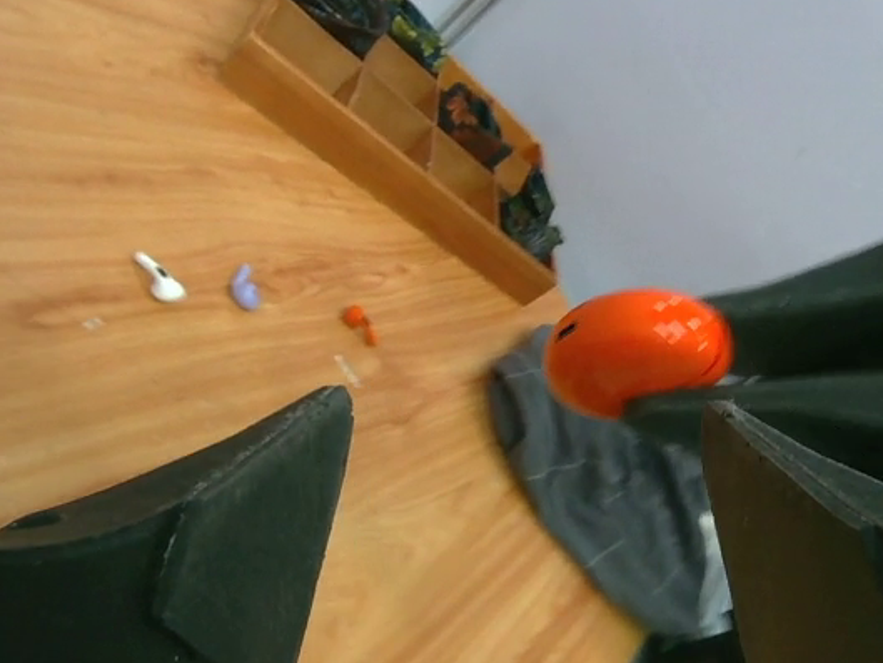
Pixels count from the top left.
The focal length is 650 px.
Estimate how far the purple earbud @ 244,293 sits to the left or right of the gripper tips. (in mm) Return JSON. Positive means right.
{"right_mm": -174}
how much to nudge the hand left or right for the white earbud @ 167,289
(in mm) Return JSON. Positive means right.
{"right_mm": -199}
